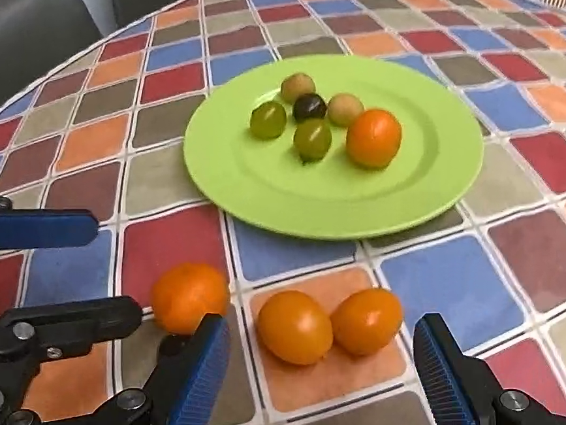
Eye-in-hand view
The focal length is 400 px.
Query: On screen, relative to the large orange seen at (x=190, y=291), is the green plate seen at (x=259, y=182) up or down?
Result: up
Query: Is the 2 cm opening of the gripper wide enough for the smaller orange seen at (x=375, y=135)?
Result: no
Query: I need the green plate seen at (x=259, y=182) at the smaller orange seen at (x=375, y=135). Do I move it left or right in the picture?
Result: right
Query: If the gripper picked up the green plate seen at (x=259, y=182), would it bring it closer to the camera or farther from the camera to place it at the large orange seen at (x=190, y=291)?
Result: closer
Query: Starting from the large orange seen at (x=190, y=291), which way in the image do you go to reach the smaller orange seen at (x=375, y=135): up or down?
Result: up
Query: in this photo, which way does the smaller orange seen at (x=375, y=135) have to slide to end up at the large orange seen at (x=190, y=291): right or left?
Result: left
